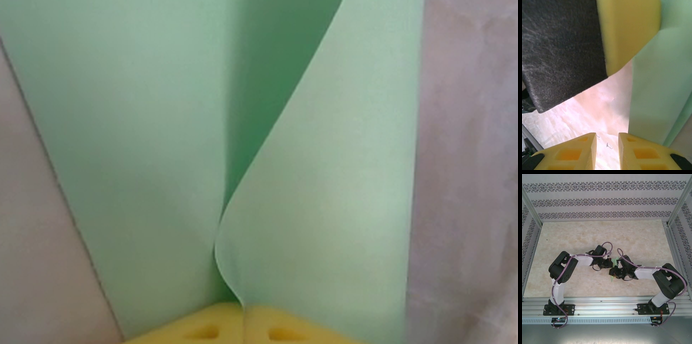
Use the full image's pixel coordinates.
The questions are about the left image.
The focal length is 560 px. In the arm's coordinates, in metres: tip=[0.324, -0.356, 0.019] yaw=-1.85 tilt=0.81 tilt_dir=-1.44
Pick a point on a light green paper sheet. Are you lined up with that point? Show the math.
Light green paper sheet: pixel (192, 97)
Going straight down, the gripper lands at: (234, 327)
Offset right in the picture: about -0.011 m
Offset up in the picture: about 0.039 m
Picture right, in the arm's axes = (cos(yaw), sin(yaw)) = (cos(-1.85), sin(-1.85)) = (-0.276, -0.961)
Picture up, in the arm's axes = (-sin(yaw), cos(yaw)) = (0.961, -0.276)
Move = offset right * picture right + offset up * picture up = -0.011 * (-0.276, -0.961) + 0.039 * (0.961, -0.276) = (0.041, 0.000) m
Goal = tip + move = (0.324, -0.356) + (0.041, 0.000) = (0.365, -0.356) m
Distance to move = sqrt(0.041^2 + 0.000^2) = 0.041 m
Lined up (within 0.02 m)? 0.041 >= 0.02, so no
